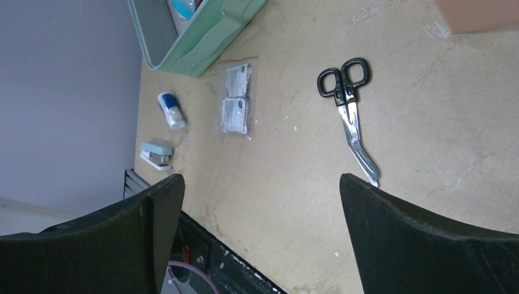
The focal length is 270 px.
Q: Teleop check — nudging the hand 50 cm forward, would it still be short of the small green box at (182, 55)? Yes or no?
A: No.
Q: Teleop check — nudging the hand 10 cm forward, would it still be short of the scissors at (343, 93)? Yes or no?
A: Yes.
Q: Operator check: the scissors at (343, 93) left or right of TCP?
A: right
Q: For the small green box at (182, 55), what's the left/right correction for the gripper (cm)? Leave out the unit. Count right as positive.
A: -12.4
